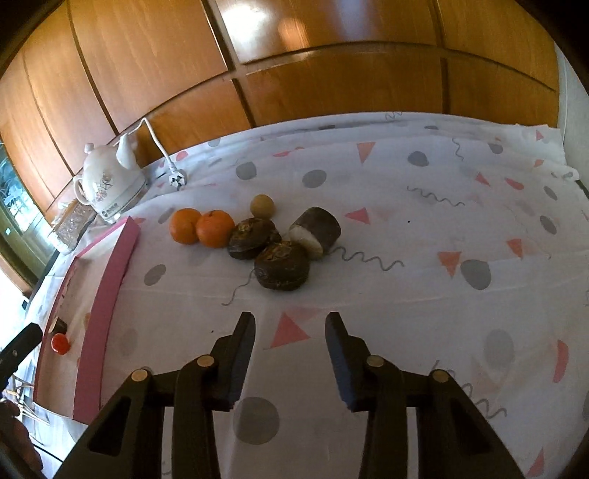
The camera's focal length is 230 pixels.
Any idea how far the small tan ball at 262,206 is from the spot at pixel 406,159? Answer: That's roughly 7.4 inches.
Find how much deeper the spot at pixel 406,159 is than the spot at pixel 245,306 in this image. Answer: It's 2.8 inches farther away.
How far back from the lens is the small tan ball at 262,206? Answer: That's 8.8 inches.
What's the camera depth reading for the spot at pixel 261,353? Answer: About 5.5 inches.
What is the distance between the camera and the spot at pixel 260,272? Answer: About 6.5 inches.
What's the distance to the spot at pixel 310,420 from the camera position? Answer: 4.0 inches from the camera.
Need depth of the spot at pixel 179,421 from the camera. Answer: About 1.8 inches.
